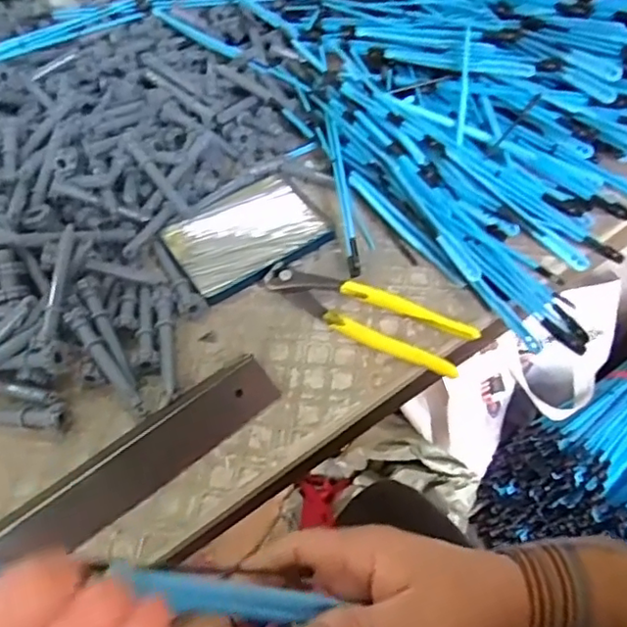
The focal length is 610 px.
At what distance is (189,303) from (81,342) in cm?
8.4

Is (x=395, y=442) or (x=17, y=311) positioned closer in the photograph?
(x=17, y=311)

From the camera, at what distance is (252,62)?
0.611 metres

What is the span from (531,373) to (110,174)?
2.203 feet

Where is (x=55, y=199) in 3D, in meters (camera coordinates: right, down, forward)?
(-0.216, -0.096, 0.507)

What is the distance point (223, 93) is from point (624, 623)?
550 mm

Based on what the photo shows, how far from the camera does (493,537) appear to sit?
100.7 cm

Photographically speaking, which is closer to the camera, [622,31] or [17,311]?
[17,311]

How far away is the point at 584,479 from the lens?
0.744m

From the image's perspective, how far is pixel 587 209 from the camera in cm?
50.8

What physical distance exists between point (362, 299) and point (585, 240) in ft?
0.600

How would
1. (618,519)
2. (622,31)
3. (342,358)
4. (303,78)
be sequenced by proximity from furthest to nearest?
(618,519) > (303,78) > (622,31) > (342,358)

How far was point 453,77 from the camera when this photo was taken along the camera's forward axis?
1.810ft

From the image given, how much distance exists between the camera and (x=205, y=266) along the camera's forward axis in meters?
0.510

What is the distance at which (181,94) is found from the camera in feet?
1.946

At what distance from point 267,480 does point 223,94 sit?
15.81 inches

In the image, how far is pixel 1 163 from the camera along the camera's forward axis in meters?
0.516

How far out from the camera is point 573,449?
0.750 m

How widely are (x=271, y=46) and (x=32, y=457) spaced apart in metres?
0.452

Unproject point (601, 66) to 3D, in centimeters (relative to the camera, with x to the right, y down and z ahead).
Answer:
(23.2, -20.0, 48.9)

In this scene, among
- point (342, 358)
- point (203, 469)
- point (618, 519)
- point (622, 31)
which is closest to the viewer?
point (203, 469)

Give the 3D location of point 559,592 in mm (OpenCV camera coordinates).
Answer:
(113, 128, 277)
